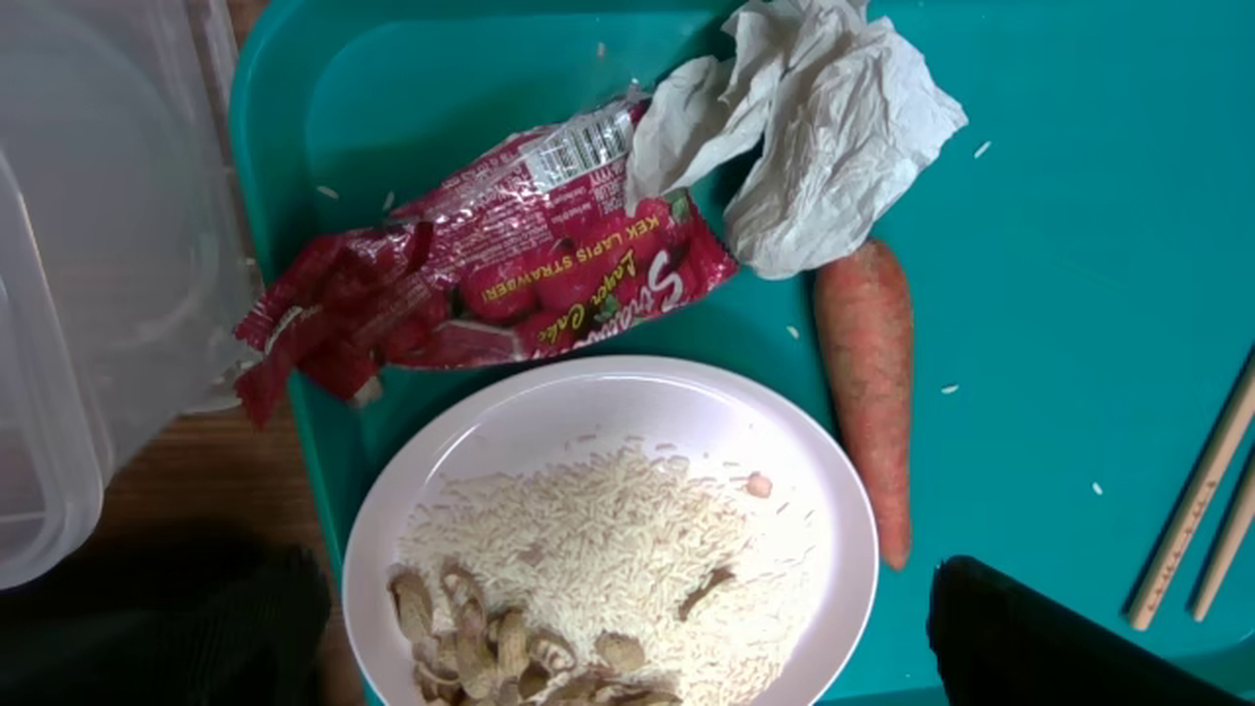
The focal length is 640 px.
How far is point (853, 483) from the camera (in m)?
0.216
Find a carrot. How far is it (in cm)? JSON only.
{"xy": [869, 393], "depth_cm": 20.2}
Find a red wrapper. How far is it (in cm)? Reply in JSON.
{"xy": [491, 275], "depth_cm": 18.2}
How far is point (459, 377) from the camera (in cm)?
21.1
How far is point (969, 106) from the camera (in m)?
0.198
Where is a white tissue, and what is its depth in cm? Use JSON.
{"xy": [814, 118], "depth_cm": 14.4}
